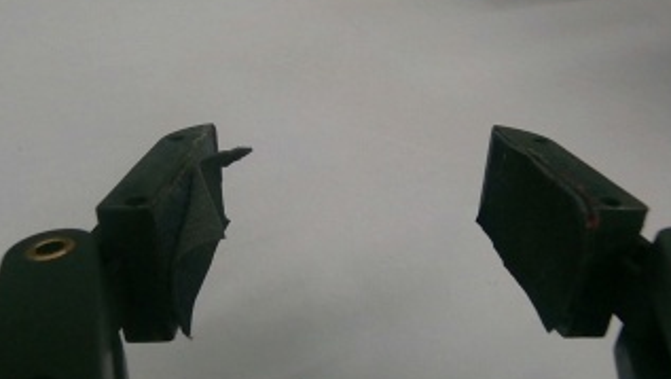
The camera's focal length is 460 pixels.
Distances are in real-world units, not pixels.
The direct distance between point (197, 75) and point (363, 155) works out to 90 millimetres.
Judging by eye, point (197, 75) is 219 millimetres from the camera.
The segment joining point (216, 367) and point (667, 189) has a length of 215 millimetres.
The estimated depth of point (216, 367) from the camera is 131 millimetres.
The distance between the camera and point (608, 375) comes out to 148 millimetres.
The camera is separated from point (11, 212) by 154 millimetres.
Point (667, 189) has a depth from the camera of 216 millimetres.
